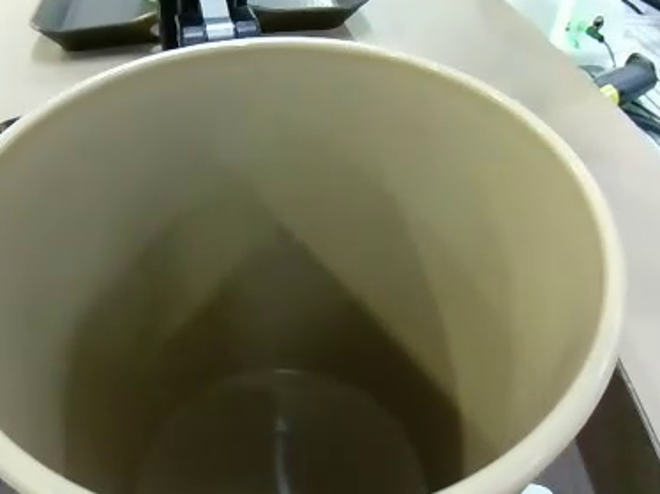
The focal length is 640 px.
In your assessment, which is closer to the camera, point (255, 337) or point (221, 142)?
point (221, 142)

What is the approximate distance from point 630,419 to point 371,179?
0.159 m

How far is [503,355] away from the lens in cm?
11.6

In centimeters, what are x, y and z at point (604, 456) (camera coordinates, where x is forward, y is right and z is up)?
(22.3, 10.7, -8.0)

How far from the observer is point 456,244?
0.123 metres

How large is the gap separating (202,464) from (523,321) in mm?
93

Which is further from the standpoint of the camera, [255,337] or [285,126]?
[255,337]

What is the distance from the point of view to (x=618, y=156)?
0.399 meters

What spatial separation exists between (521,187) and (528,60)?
0.440m

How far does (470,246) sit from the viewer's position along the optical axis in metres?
0.120

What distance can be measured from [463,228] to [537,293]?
2.2 centimetres

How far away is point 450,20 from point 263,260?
0.472 meters

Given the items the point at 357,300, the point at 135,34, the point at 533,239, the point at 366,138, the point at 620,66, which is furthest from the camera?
the point at 620,66

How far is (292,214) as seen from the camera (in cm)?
13.8

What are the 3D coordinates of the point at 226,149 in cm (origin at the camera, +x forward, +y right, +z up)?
(12.7, -2.1, 2.0)

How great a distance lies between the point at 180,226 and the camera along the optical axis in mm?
132

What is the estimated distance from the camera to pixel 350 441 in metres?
0.161

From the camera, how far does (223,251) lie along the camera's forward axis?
0.461 feet

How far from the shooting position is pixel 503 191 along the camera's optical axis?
109 millimetres

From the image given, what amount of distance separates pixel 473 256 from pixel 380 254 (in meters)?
0.024

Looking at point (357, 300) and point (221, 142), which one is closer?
point (221, 142)

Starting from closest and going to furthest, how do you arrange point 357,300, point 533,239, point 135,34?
1. point 533,239
2. point 357,300
3. point 135,34

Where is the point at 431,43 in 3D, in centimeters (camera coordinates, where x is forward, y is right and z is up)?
(50.8, 8.7, 16.7)
